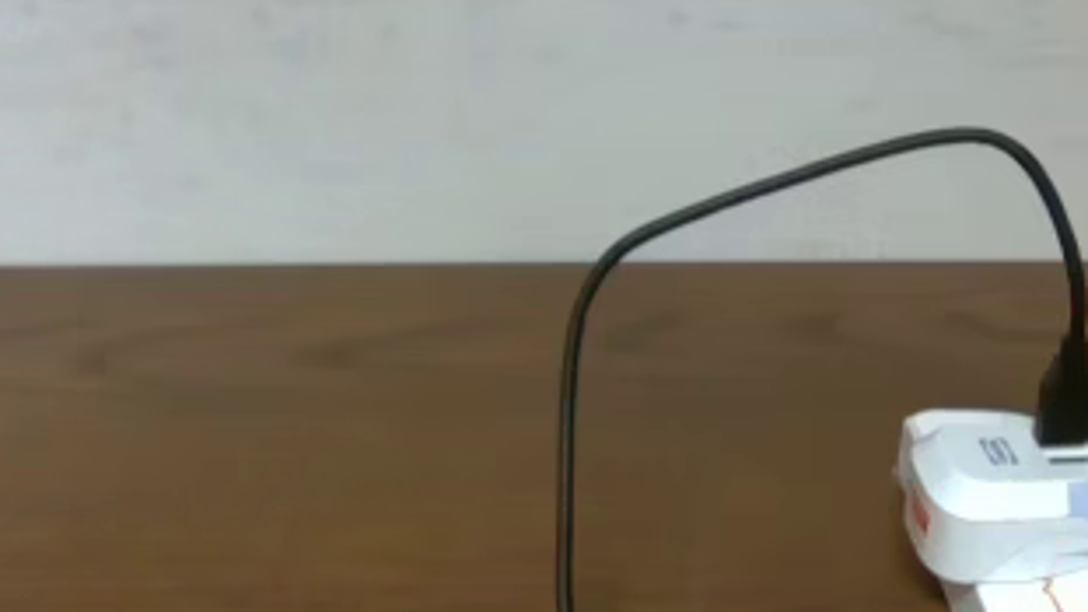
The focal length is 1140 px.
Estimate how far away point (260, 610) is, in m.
0.365
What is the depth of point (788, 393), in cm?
49.3
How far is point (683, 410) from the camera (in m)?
0.477
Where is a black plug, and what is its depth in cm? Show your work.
Pixel: (1065, 386)
Edges: (1062, 444), (1076, 333)
Size in the image = sqrt((1076 - 1062)^2 + (444 - 333)^2) = 112 px
Physical size: about 3.5 cm
Depth = focal length * physical size / size in the image = 1140 * 3.5 / 112 = 35.6 cm
